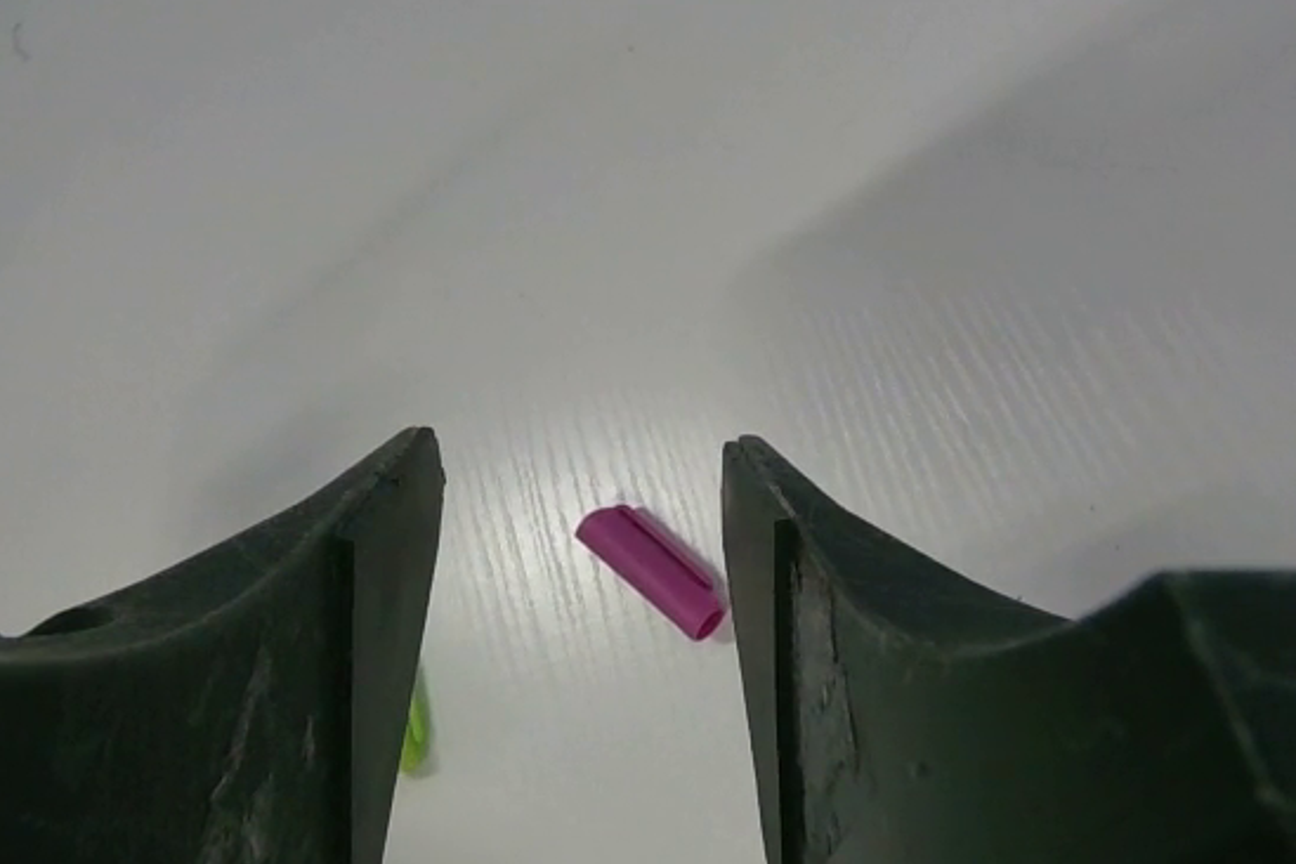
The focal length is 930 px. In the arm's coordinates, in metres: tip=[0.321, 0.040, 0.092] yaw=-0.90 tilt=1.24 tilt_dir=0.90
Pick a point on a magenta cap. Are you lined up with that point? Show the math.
Magenta cap: at (624, 534)
Going straight down, the gripper lands at: (802, 497)
Offset right in the picture ≈ -0.043 m
Offset up in the picture ≈ -0.008 m
Picture right, in the arm's axes = (cos(yaw), sin(yaw)) = (cos(-0.90), sin(-0.90)) = (0.622, -0.783)
Picture up, in the arm's axes = (-sin(yaw), cos(yaw)) = (0.783, 0.622)
Move = offset right × picture right + offset up × picture up = -0.043 × (0.622, -0.783) + (-0.008) × (0.783, 0.622) = (-0.033, 0.029) m
New position = tip + move = (0.321, 0.040) + (-0.033, 0.029) = (0.288, 0.069) m
Length of the move = √((-0.033)² + 0.029²) = 0.044 m
Lined up (within 0.02 m)? 0.044 ≥ 0.02, so no
